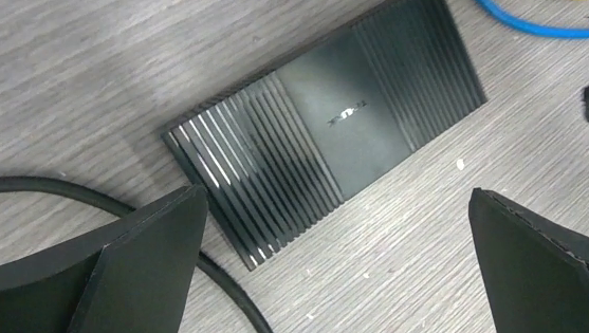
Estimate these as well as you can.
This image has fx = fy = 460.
3D dist pixel (301, 41) to pixel (127, 36) - 7 cm
pixel (78, 196) z distance from camera - 19 cm
camera range to pixel (447, 224) - 25 cm
camera depth of pixel (127, 36) - 19 cm
pixel (301, 41) camera depth - 21 cm
3D distance between pixel (231, 312) and pixel (249, 240) - 5 cm
pixel (447, 224) to pixel (78, 196) dist - 18 cm
